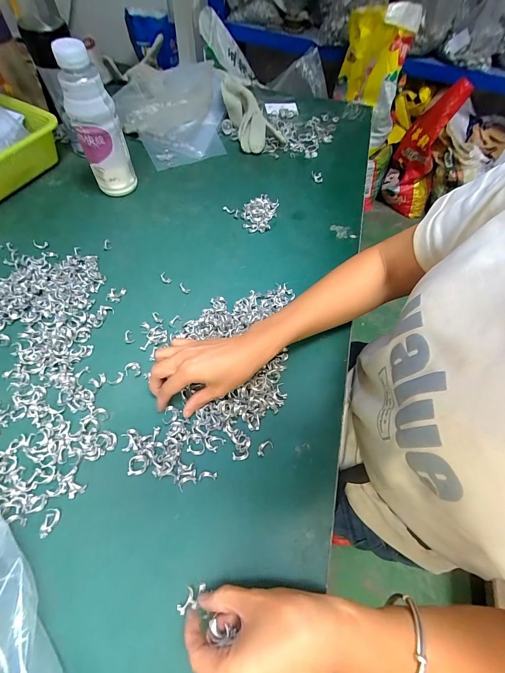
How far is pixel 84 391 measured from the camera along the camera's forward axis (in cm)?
35.3

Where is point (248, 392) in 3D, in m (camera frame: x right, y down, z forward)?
(-0.005, 0.069, 0.360)

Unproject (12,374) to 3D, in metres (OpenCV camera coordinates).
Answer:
(-0.292, 0.046, 0.359)

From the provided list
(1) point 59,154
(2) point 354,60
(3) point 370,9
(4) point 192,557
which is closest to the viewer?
(4) point 192,557

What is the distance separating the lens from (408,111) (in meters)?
1.501

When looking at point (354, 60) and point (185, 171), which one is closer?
point (185, 171)

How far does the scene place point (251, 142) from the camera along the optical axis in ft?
1.991

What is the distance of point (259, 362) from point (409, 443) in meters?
0.156

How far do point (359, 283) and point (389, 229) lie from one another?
5.044ft

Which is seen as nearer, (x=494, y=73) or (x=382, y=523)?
(x=382, y=523)

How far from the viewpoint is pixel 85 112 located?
41.5 cm

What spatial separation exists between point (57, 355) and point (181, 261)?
21.9cm

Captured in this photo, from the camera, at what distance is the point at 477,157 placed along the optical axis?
1.462m

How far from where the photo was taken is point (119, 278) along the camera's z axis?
0.441 m

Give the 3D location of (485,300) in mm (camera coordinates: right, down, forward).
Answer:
(164, -25, 209)

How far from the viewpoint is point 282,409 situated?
0.357 m

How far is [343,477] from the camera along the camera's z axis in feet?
1.294

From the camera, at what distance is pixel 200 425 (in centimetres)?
34.1

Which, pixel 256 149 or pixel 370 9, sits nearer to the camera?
pixel 256 149

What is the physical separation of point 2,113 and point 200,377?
0.597 metres

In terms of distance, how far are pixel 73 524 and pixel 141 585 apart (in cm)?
8.8

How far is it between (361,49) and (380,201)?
70.6 centimetres

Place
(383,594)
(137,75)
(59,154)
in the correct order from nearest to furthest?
(59,154)
(137,75)
(383,594)
